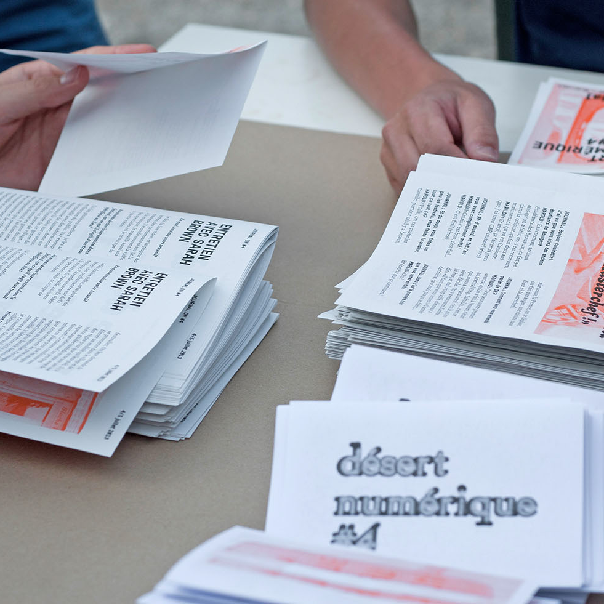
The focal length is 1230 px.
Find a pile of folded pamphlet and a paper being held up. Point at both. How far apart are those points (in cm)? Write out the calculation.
Pile of folded pamphlet: at (553, 289), depth ≈ 66.0 cm
Paper being held up: at (146, 117), depth ≈ 78.8 cm
Difference across the image ≈ 26.3 cm
Depth difference = 78.8 - 66.0 = 12.8 cm
Distance = sqrt(difference across the image^2 + depth difference^2) = sqrt(26.3^2 + 12.8^2) = 29.2 cm
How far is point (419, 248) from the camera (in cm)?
68.8
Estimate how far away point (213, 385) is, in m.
0.669
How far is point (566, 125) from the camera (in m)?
0.850
